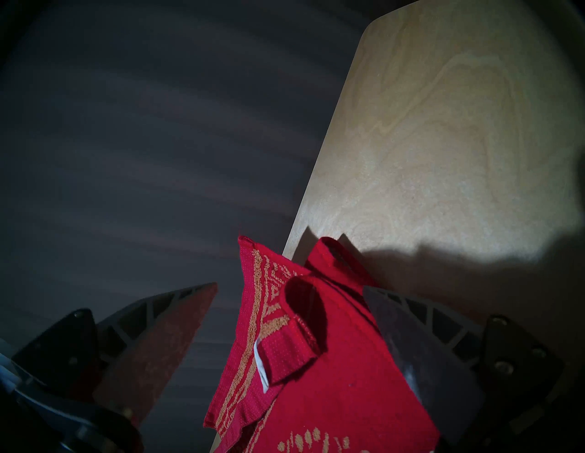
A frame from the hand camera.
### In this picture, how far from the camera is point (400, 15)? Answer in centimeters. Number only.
15.9

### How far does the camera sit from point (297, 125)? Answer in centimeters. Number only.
72.0

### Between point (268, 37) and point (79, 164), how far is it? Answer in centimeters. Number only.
68.4

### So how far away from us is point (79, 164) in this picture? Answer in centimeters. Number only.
57.1

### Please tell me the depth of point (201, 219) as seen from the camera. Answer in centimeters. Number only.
76.2

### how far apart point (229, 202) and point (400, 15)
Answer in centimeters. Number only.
69.1

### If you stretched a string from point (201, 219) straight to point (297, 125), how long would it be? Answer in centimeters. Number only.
45.6

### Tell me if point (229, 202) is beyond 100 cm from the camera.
no

